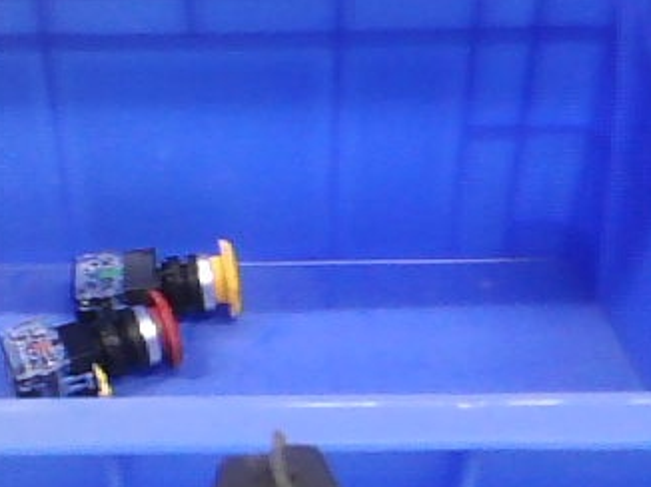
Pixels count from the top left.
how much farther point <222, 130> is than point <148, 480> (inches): 11.7
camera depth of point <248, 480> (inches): 4.1
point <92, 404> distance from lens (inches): 7.4
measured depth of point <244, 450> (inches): 7.2
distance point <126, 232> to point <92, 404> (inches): 13.2
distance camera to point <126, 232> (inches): 20.3
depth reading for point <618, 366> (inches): 18.4
